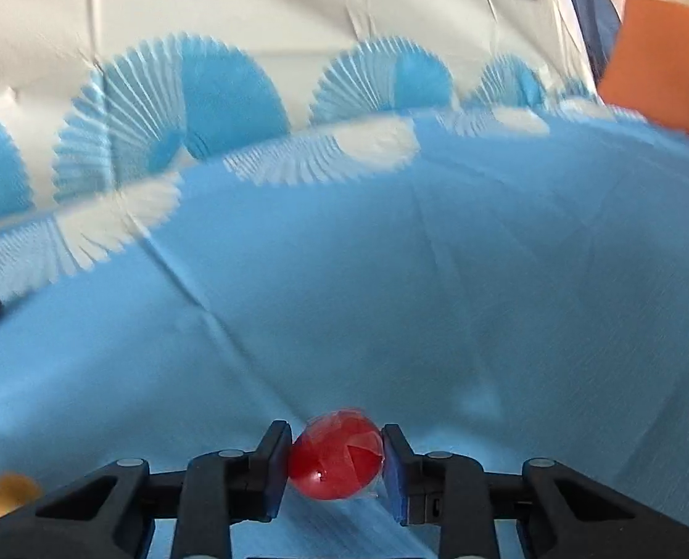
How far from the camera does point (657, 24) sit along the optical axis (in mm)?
833

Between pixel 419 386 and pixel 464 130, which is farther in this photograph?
pixel 464 130

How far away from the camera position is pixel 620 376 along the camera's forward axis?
0.658 ft

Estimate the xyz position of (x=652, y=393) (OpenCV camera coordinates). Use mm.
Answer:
(155, 53, 188)

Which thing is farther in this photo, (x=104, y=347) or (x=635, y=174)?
(x=635, y=174)

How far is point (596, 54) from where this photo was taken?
0.95 meters

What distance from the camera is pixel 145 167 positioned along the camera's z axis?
0.43 m

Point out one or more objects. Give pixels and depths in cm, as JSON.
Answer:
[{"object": "yellow fruit", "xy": [8, 493], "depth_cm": 12.8}, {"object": "red round fruit", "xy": [334, 461], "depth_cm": 11.9}]

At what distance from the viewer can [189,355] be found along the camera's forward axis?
0.726 ft

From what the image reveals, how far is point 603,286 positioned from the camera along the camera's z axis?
0.889 ft

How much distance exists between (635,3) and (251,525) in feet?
4.51

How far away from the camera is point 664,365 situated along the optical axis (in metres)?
0.20

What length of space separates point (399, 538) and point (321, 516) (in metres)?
0.03

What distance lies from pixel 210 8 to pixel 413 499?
20.03 inches

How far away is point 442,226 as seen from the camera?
1.115 ft

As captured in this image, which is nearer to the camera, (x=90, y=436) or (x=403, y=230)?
(x=90, y=436)

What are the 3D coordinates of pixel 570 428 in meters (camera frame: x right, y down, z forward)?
(0.098, 0.062, 0.175)

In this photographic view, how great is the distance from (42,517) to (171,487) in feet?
0.10
